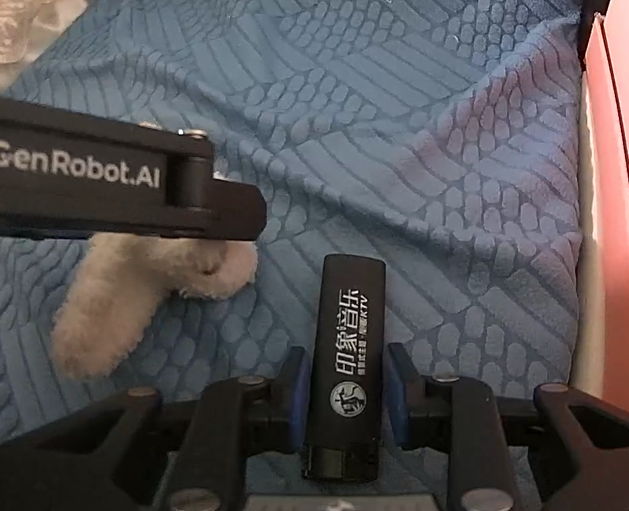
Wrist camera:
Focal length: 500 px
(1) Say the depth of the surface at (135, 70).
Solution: ~272 mm.
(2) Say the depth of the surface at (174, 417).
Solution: ~86 mm.
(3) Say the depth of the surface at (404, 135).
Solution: ~225 mm.
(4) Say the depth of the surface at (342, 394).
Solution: ~127 mm.
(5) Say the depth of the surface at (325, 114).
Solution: ~237 mm.
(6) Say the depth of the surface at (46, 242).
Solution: ~209 mm.
